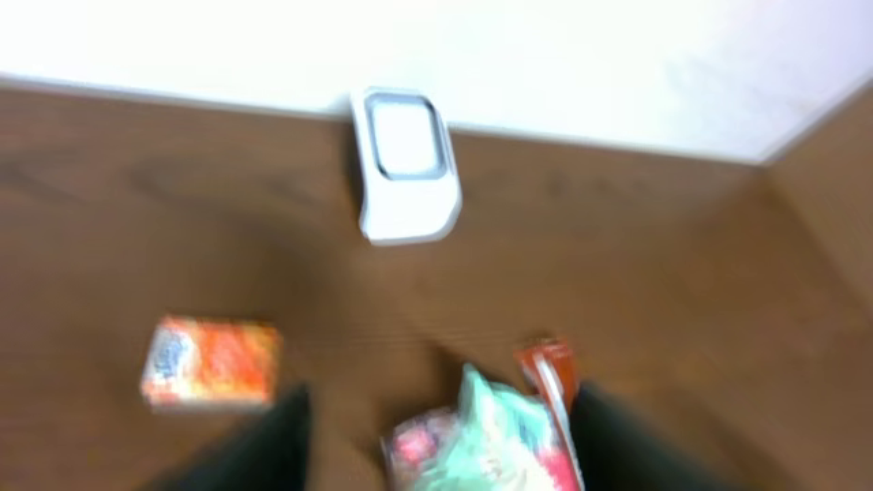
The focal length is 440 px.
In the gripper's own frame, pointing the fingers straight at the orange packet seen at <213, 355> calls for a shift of 147 millimeters left and 117 millimeters down.
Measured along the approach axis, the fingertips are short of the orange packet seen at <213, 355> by 154 millimeters.
